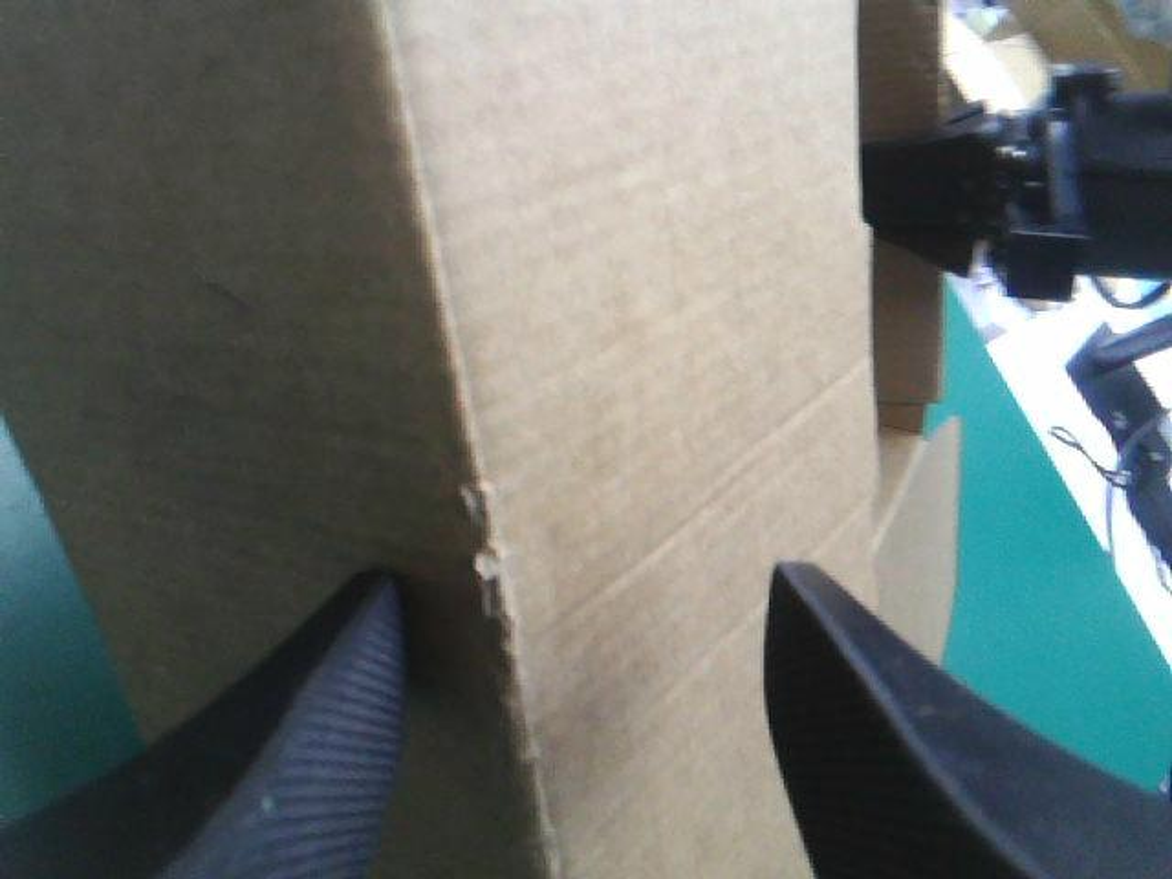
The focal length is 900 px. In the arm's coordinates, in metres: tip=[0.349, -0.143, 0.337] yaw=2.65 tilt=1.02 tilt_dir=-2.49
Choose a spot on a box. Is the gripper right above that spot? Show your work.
Box: pixel (469, 297)
Spot straight below the gripper: (575, 639)
Error right in the picture ≈ -0.031 m
Error up in the picture ≈ 0.029 m
Picture right, in the arm's axes = (cos(yaw), sin(yaw)) = (cos(2.65), sin(2.65)) = (-0.882, 0.472)
Picture up, in the arm's axes = (-sin(yaw), cos(yaw)) = (-0.472, -0.882)
Move = error right × picture right + error up × picture up = -0.031 × (-0.882, 0.472) + 0.029 × (-0.472, -0.882) = (0.014, -0.040) m
Goal = tip + move = (0.349, -0.143) + (0.014, -0.040) = (0.363, -0.183) m
Length of the move = √(0.014² + (-0.040)²) = 0.042 m
Lined up (within 0.02 m)? 0.042 ≥ 0.02, so no
